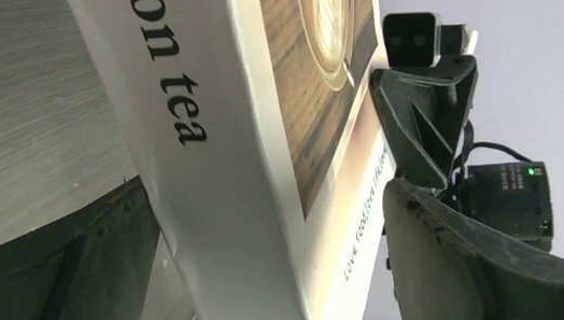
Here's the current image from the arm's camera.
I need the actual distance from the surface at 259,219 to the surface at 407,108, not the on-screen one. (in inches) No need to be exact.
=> 6 in or so.
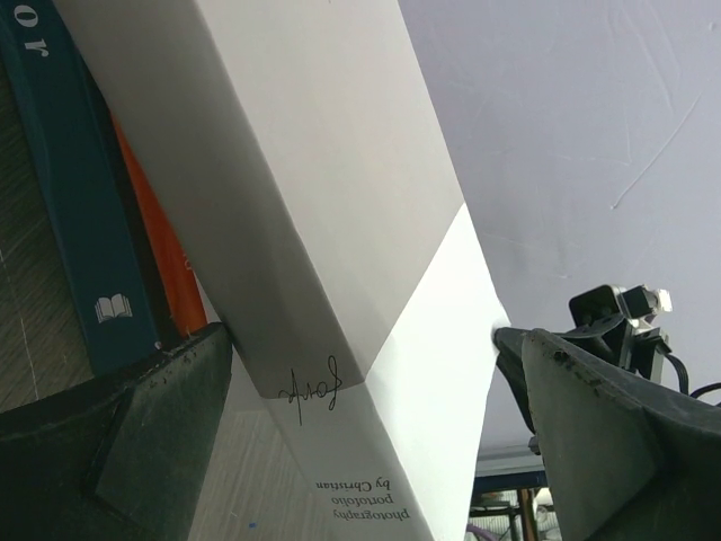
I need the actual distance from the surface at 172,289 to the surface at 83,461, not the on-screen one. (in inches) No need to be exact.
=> 6 in or so.
